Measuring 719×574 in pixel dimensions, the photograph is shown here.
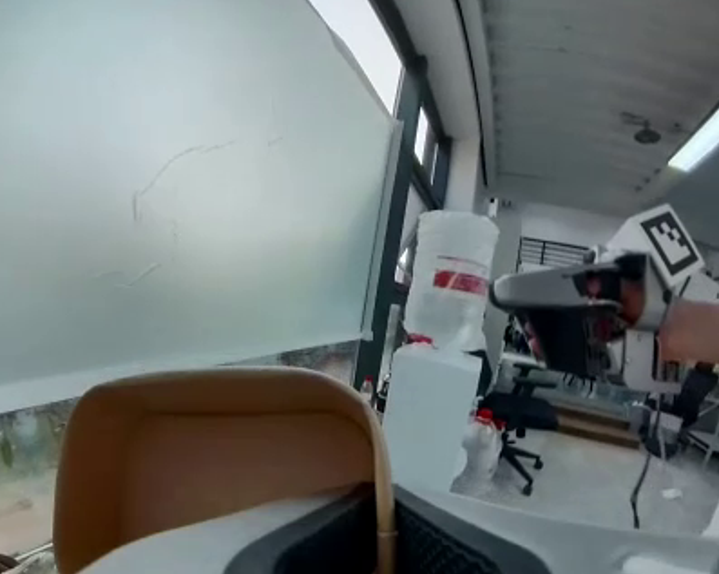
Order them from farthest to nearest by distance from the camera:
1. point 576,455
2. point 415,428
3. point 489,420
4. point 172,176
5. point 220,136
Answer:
point 576,455
point 489,420
point 415,428
point 220,136
point 172,176

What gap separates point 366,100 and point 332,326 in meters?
1.103

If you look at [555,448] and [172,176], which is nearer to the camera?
[172,176]

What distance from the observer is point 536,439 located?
202.9 centimetres

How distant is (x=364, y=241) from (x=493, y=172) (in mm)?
3097

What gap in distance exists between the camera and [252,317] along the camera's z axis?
0.821m

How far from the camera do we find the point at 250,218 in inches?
30.85

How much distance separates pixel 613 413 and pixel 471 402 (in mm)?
3201

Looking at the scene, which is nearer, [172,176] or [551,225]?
[172,176]

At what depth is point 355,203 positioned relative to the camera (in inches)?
51.32

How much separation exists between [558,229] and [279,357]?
552.3cm

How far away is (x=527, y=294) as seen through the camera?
19.9cm

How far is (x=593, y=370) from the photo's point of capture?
19.1cm

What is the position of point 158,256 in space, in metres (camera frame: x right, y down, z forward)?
(-0.444, -0.086, 0.551)

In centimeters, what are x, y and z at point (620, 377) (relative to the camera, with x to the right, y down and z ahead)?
(22.1, 6.4, 16.5)

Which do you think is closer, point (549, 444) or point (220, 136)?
point (220, 136)

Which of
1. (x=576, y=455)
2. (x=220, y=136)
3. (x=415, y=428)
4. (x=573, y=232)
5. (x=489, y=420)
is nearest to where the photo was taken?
(x=220, y=136)

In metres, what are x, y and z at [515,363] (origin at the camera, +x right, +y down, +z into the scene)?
(1.242, 0.564, 1.909)

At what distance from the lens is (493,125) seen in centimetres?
245.4

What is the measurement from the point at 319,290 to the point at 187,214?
605 mm

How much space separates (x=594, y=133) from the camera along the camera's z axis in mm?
2134

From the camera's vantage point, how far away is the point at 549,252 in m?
4.561

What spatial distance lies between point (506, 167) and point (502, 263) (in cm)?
208.6
